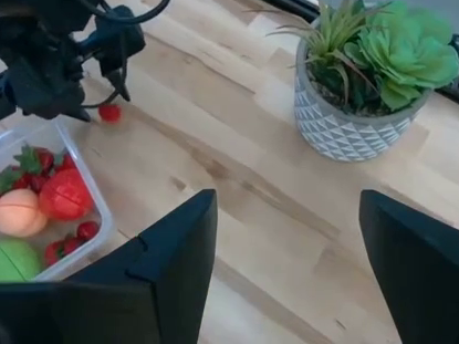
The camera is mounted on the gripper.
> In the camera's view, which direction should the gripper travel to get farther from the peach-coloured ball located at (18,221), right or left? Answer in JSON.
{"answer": "right"}
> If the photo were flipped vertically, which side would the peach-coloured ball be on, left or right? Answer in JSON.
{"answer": "left"}
